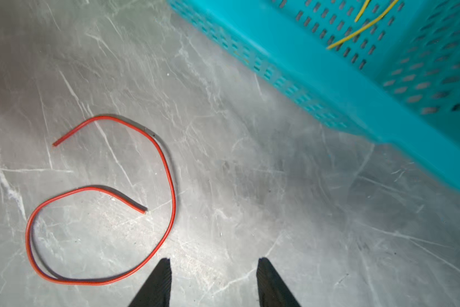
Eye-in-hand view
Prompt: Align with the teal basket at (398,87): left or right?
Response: right

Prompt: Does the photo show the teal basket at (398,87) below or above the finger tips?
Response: above

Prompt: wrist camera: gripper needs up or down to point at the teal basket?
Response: up

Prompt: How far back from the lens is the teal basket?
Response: about 5.8 inches

